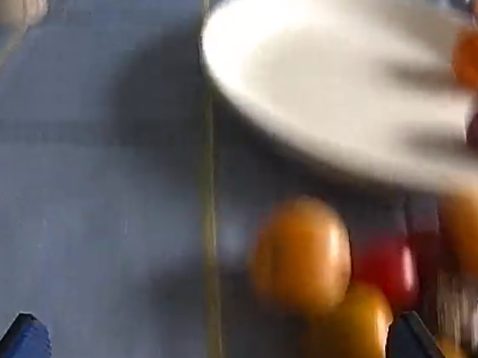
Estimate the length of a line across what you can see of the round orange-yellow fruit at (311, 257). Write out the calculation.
Physical size ≈ 4.2 cm
Endpoints: (256, 239), (350, 270)
Apparent size = √((350 − 256)² + (270 − 239)²) = 99 px
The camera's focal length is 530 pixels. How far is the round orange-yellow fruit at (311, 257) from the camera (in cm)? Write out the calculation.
Depth = focal length × physical size ÷ apparent size = 530 × 4.2 ÷ 99 = 22.5 cm
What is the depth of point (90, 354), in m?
0.21
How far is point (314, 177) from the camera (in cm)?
29.6
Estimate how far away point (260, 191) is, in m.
0.29
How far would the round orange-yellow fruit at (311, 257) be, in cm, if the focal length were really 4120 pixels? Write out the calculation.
Depth = focal length × physical size ÷ apparent size = 4120 × 4.2 ÷ 99 = 174.8 cm
